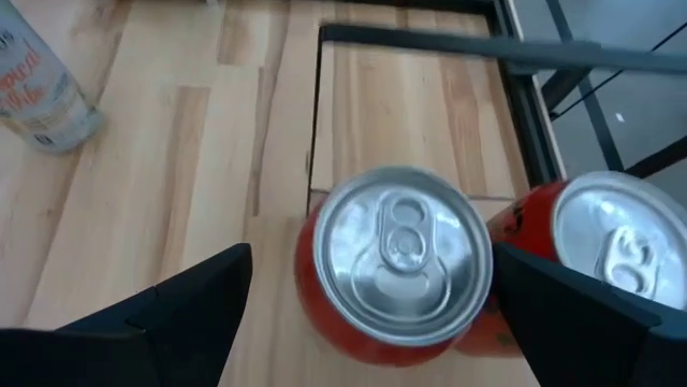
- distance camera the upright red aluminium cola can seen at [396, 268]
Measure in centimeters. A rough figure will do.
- 10 centimetres
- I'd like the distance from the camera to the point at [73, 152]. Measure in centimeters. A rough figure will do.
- 28 centimetres
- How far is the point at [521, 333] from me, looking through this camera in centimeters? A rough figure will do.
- 9 centimetres
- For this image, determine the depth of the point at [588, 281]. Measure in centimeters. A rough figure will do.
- 8 centimetres
